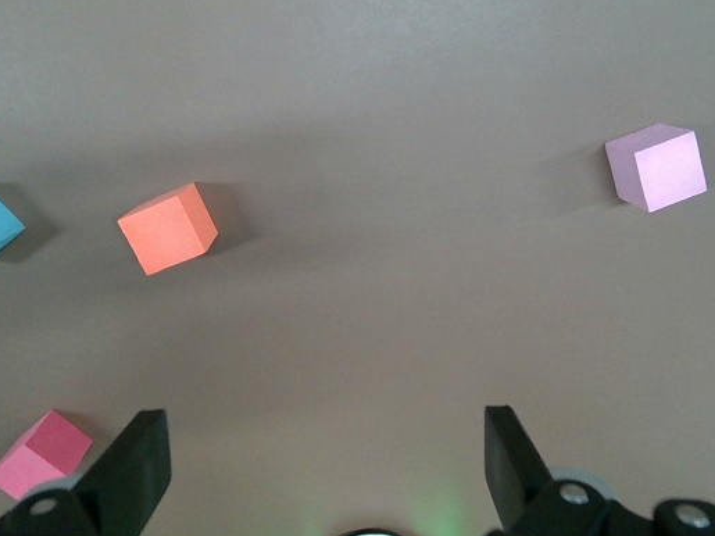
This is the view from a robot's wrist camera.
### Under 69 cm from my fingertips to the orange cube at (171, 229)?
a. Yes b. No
a

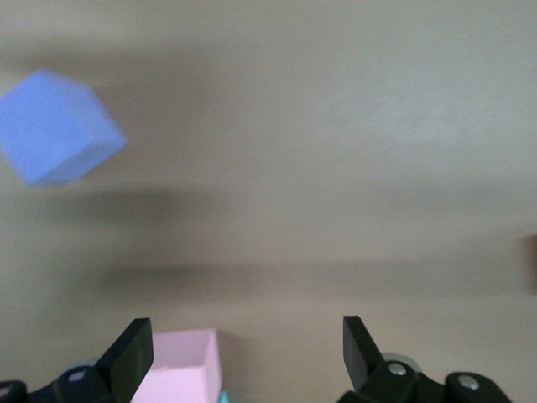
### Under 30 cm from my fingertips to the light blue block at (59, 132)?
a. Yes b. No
a

